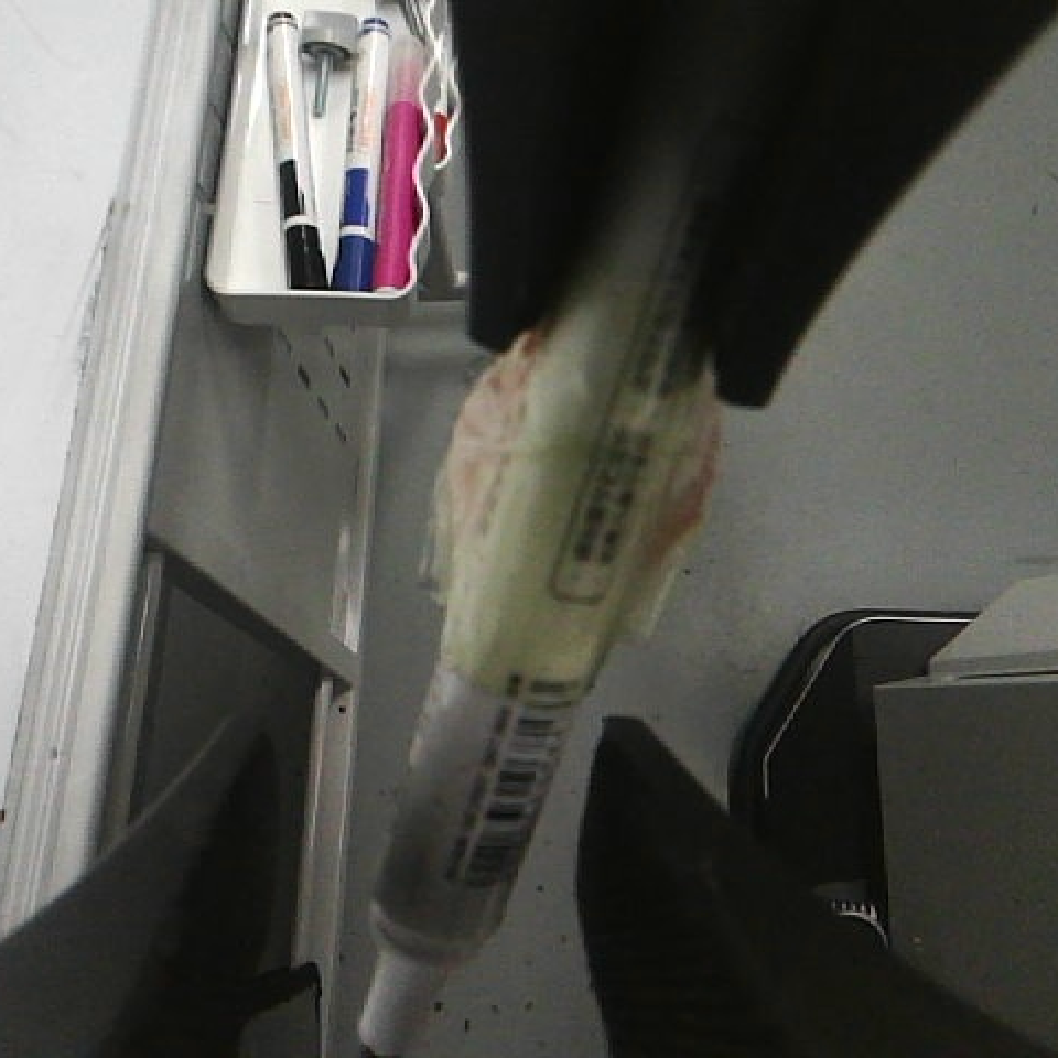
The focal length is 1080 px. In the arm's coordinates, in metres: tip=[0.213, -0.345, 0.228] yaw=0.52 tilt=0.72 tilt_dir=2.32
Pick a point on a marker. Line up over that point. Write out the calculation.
Marker: pixel (285, 67)
Going straight down, the gripper lands at: (427, 793)
Error right in the picture ≈ -0.113 m
Error up in the picture ≈ 0.322 m
Picture right, in the arm's axes = (cos(yaw), sin(yaw)) = (cos(0.52), sin(0.52)) = (0.868, 0.497)
Picture up, in the arm's axes = (-sin(yaw), cos(yaw)) = (-0.497, 0.868)
Move = error right × picture right + error up × picture up = -0.113 × (0.868, 0.497) + 0.322 × (-0.497, 0.868) = (-0.258, 0.223) m
New position = tip + move = (0.213, -0.345) + (-0.258, 0.223) = (-0.045, -0.122) m
Distance to move = √((-0.258)² + 0.223²) = 0.341 m
Already lined up (within 0.02 m)? 0.341 ≥ 0.02, so no
